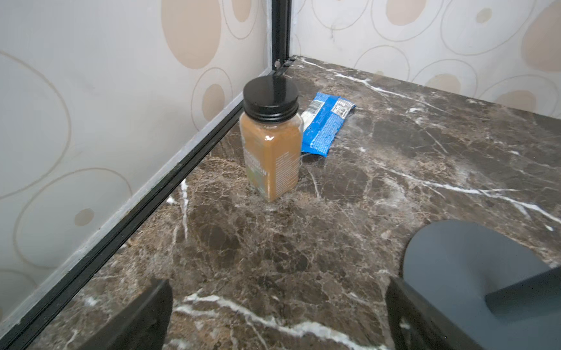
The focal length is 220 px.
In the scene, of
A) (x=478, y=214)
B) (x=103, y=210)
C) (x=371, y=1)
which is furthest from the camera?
(x=371, y=1)

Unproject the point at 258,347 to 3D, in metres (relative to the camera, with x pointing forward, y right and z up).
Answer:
(0.155, -0.016, -0.114)

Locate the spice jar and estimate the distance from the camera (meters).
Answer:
(271, 149), 0.170 meters

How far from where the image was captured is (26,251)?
19.1 cm

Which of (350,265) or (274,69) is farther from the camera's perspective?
(274,69)

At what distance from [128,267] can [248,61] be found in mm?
362

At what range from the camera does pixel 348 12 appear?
388 millimetres

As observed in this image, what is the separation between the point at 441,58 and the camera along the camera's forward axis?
14.75 inches

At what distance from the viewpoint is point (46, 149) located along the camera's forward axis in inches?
7.06

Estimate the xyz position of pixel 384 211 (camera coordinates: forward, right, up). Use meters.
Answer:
(0.223, 0.107, -0.035)

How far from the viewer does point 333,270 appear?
18.7 cm

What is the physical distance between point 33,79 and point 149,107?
0.328 ft

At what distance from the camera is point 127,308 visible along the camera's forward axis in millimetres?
75

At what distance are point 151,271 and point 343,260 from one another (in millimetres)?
165

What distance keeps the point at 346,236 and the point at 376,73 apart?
0.360m

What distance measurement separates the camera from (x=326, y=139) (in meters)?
0.272

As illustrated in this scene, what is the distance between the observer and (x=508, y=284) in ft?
0.589

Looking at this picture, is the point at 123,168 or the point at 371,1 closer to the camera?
the point at 123,168
